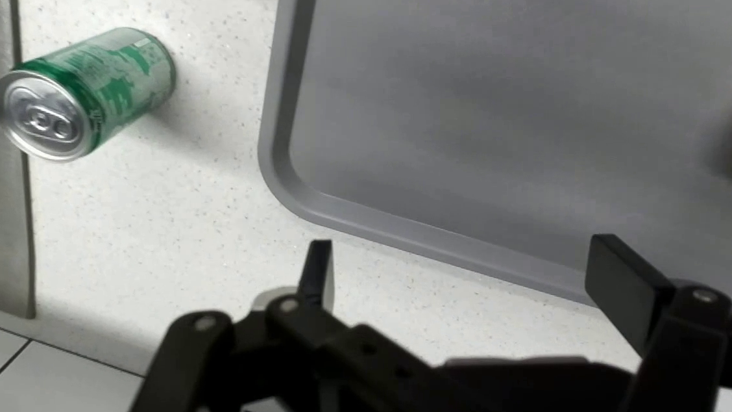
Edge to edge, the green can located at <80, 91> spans 0.058 m.
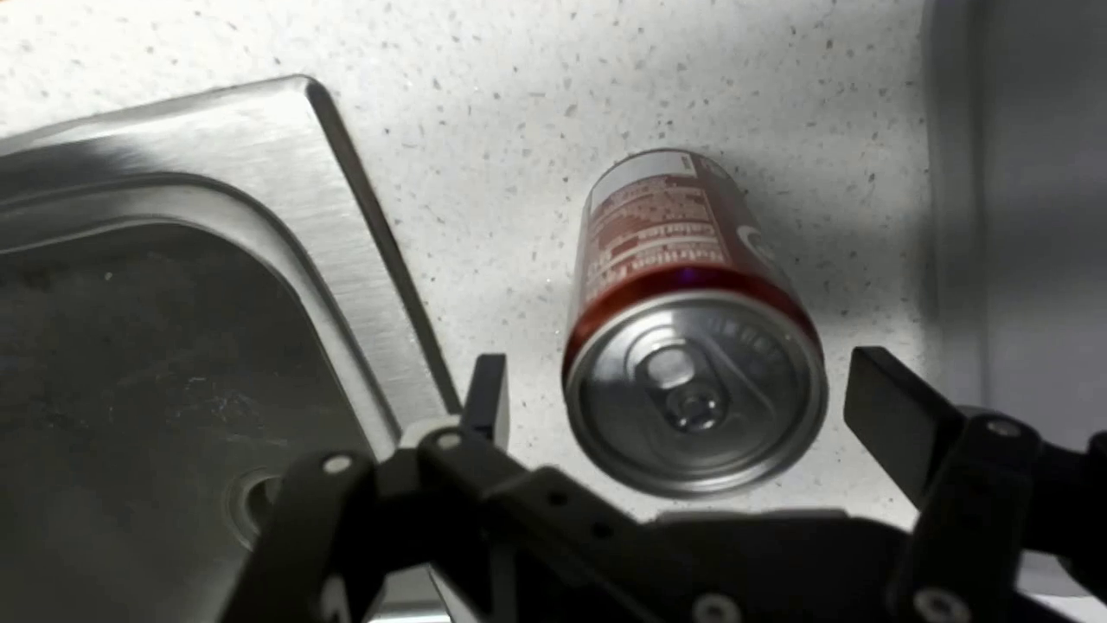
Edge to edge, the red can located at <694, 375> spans 0.047 m.
